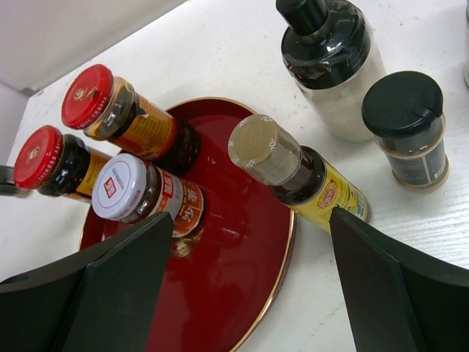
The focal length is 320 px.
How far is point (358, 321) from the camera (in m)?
0.109
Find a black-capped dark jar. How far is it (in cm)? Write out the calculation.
Position in the image: (402, 107)
Opposite edges: (374, 134), (445, 127)
Span in pixels = √((445 - 374)² + (134 - 127)²) = 71 px
Physical span ≈ 4.1 cm
Distance from the camera = focal length × physical span / span in pixels = 320 × 4.1 / 71 = 18.5 cm
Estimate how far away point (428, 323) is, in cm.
6.3
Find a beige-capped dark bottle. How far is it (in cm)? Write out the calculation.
Position in the image: (302, 180)
Opposite edges: (280, 200), (318, 153)
Span in pixels = √((318 - 280)² + (200 - 153)²) = 60 px
Physical span ≈ 3.4 cm
Distance from the camera = focal length × physical span / span in pixels = 320 × 3.4 / 60 = 18.1 cm
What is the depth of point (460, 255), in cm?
22.0
